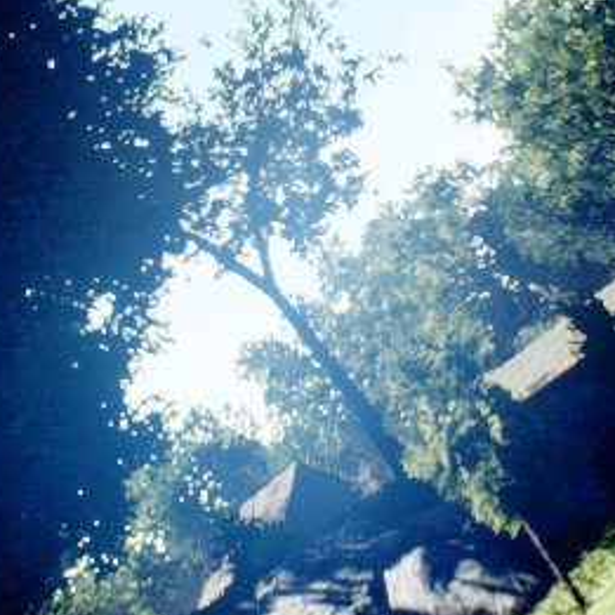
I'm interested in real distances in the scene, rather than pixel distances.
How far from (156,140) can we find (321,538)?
1661 centimetres

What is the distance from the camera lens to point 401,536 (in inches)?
655

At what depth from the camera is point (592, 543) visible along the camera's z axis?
15991 millimetres

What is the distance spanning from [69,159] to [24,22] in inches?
205

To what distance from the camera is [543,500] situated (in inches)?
491

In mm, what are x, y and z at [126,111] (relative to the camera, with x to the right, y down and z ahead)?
(-6285, -6863, 25174)

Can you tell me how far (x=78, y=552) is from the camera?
218ft

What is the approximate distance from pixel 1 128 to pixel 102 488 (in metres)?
27.0

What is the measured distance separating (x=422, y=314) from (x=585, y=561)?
535 cm

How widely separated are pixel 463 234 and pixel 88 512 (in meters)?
37.5

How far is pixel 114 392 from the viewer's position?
38539 mm

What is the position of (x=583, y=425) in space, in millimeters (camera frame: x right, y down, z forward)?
(9154, 3680, 26051)

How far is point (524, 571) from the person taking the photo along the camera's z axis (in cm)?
1647

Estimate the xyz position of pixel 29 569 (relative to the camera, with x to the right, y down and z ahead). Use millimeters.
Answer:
(-14823, 13405, 42371)

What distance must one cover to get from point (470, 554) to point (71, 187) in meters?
18.6

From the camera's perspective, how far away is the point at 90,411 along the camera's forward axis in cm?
4089

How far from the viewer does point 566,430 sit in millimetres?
25941

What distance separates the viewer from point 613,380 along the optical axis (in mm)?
30762
